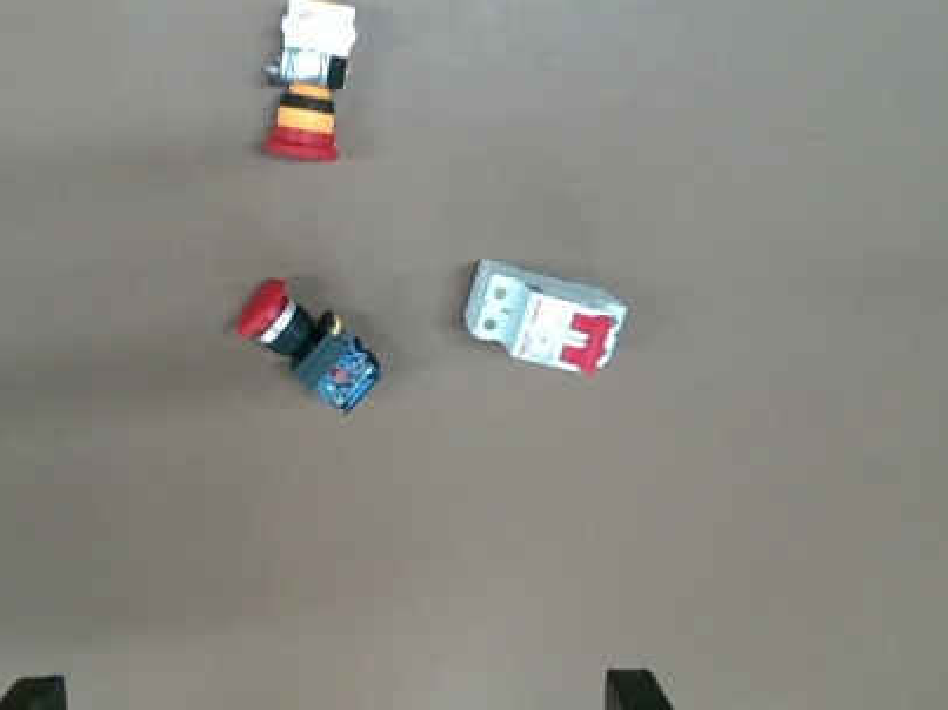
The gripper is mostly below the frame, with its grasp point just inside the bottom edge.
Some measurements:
end effector lateral offset to the white breaker @ column 558, row 323:
right: 3.7 inches
remaining TCP advance to the white breaker @ column 558, row 323:
12.0 inches
EE-frame vertical error the white breaker @ column 558, row 323:
up: 1.6 inches
